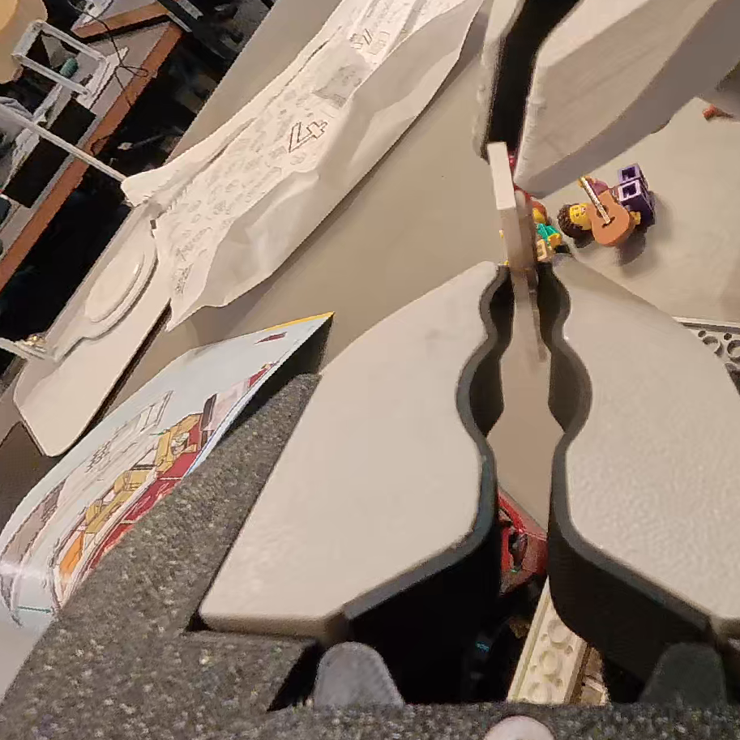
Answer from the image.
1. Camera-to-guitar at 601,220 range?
21.5 centimetres
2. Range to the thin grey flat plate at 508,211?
10.8 centimetres
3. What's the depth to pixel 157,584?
7.6 centimetres
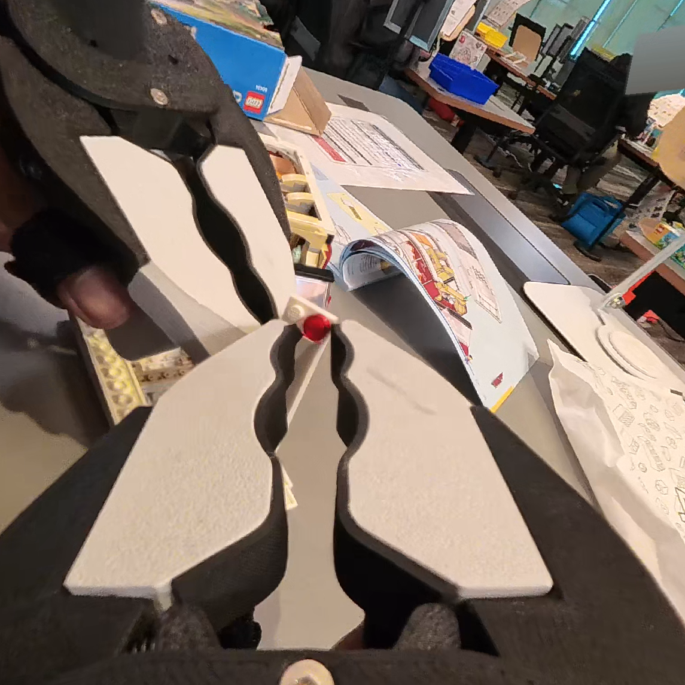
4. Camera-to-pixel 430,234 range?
39.7 centimetres
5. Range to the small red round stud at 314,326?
14.2 centimetres
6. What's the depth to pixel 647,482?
35.3 centimetres
